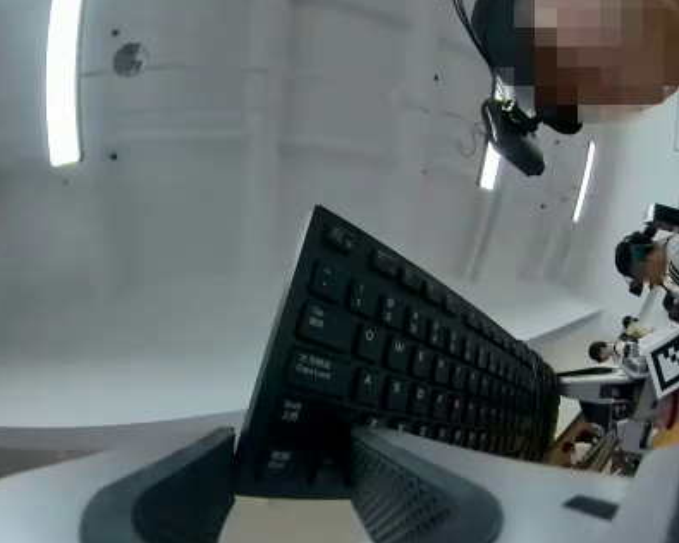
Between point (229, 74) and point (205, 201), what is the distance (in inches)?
44.73

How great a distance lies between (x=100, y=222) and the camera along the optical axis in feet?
5.514

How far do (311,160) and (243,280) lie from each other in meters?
1.360

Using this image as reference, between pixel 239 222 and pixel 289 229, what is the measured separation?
49.8 centimetres

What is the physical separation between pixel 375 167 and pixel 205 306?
220.5 centimetres

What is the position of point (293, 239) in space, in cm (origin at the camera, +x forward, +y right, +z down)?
(260.3, -46.1, -32.7)

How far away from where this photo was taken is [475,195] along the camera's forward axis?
3.234m

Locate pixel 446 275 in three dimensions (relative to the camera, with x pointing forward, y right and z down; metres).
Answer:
(3.552, 1.465, 0.038)

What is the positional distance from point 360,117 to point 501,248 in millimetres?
2451

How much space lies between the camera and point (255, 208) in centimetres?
233.3

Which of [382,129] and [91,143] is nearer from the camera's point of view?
[91,143]

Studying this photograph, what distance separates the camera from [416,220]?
10.158 feet

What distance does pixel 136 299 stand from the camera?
1956 mm

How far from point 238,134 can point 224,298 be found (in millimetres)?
1506

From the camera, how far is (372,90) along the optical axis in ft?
7.930

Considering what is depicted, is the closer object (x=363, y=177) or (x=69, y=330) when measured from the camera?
(x=69, y=330)

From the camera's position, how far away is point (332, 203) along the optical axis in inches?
104.98

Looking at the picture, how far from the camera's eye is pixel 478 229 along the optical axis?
3346 mm

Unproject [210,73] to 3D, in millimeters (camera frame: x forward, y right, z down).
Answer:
(1781, -991, -1714)

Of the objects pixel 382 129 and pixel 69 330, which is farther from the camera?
pixel 382 129

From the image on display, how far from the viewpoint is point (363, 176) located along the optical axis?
8.827 ft
